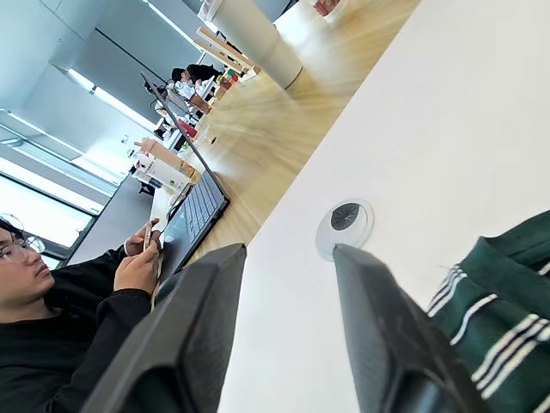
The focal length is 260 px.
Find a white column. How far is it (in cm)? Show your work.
Location: (250, 33)
Edge pixels: (241, 51), (268, 19)
Size in the image = √((268 - 241)² + (51 - 19)²) = 42 px
True size ≈ 7.6 cm
Depth = focal length · true size / size in the image = 260 · 7.6 / 42 = 47.0 cm
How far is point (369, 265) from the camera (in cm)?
7.6
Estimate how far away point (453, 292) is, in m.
0.137
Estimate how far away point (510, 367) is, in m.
0.107
